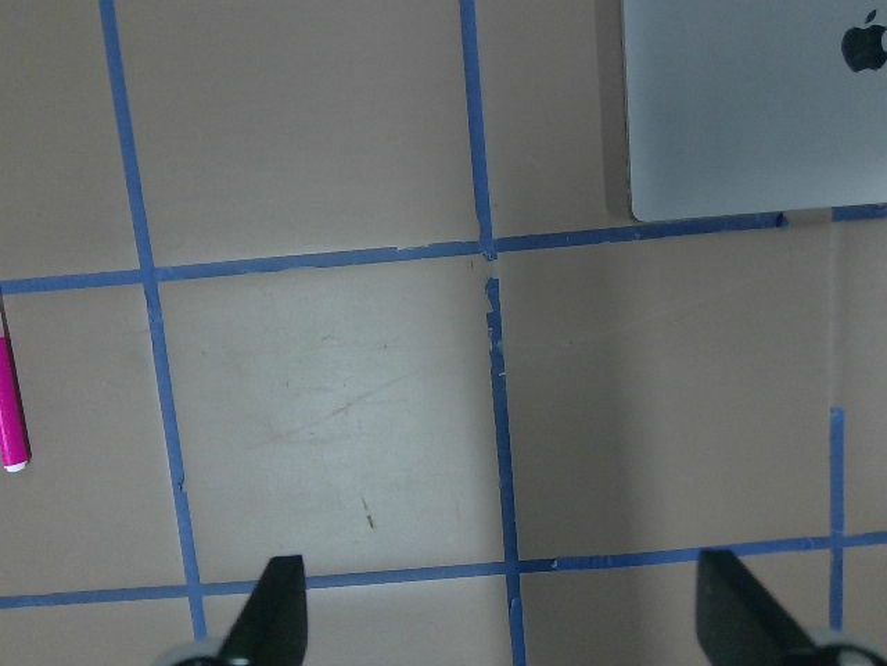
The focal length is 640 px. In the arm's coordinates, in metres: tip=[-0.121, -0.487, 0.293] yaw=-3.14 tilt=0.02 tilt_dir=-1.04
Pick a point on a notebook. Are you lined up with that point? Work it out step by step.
Notebook: at (750, 111)
Where the gripper would land: (471, 373)
Error right in the image ~ 0.187 m
Error up in the image ~ 0.175 m
Image right, in the arm's axes = (cos(yaw), sin(yaw)) = (cos(-3.14), sin(-3.14)) = (-1.000, -0.002)
Image up, in the arm's axes = (-sin(yaw), cos(yaw)) = (0.002, -1.000)
Move = error right * image right + error up * image up = 0.187 * (-1.000, -0.002) + 0.175 * (0.002, -1.000) = (-0.187, -0.175) m
New position = tip + move = (-0.121, -0.487) + (-0.187, -0.175) = (-0.308, -0.662) m
Length of the move = sqrt((-0.187)**2 + (-0.175)**2) = 0.256 m
Lined up (within 0.02 m)? 0.256 >= 0.02, so no
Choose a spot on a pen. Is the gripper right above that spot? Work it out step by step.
Pen: at (6, 403)
Where the gripper would land: (471, 373)
Error right in the image ~ -0.335 m
Error up in the image ~ -0.015 m
Image right, in the arm's axes = (cos(yaw), sin(yaw)) = (cos(-3.14), sin(-3.14)) = (-1.000, -0.002)
Image up, in the arm's axes = (-sin(yaw), cos(yaw)) = (0.002, -1.000)
Move = error right * image right + error up * image up = -0.335 * (-1.000, -0.002) + (-0.015) * (0.002, -1.000) = (0.335, 0.016) m
New position = tip + move = (-0.121, -0.487) + (0.335, 0.016) = (0.214, -0.471) m
Length of the move = sqrt(0.335**2 + 0.016**2) = 0.335 m
Lined up (within 0.02 m)? 0.335 >= 0.02, so no
